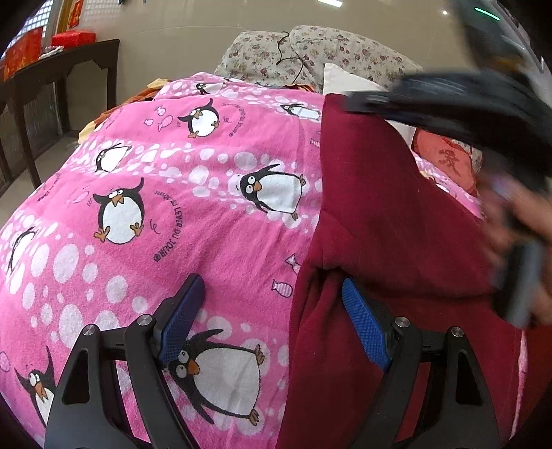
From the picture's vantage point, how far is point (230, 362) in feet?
0.301

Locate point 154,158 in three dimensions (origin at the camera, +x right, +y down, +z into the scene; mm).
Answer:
(-110, -63, 168)

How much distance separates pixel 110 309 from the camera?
0.081 metres

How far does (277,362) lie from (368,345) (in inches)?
1.97

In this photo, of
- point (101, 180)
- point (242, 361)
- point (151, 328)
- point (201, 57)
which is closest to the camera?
point (151, 328)

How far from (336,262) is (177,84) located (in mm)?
398

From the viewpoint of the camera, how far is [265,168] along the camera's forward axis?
6.78 inches

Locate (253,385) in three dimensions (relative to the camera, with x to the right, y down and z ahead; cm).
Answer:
(-1.0, 8.2, 8.8)

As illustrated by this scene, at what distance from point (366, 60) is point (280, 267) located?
879mm

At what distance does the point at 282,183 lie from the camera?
170mm

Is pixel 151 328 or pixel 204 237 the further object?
pixel 204 237

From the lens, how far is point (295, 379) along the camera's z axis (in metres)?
0.094

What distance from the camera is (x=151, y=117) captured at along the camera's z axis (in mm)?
197

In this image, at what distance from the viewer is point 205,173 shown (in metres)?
0.166

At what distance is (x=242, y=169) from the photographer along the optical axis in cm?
17.1

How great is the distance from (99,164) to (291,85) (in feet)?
2.106

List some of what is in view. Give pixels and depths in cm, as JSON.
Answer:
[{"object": "blanket", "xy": [144, 193], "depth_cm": 12.9}, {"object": "pillows", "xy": [310, 51], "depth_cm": 59.9}]

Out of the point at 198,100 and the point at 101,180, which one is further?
the point at 198,100
